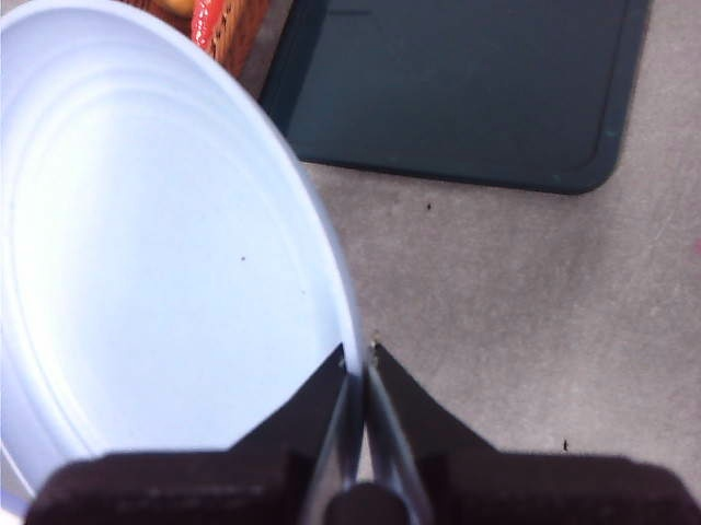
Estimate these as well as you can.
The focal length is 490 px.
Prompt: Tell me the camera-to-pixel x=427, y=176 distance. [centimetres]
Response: About 34 centimetres from the camera.

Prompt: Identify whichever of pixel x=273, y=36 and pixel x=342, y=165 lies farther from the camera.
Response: Pixel x=273, y=36 lies farther out.

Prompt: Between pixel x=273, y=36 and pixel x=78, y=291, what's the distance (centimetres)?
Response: They're about 32 centimetres apart.

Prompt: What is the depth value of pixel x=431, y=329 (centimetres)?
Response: Estimated at 31 centimetres.

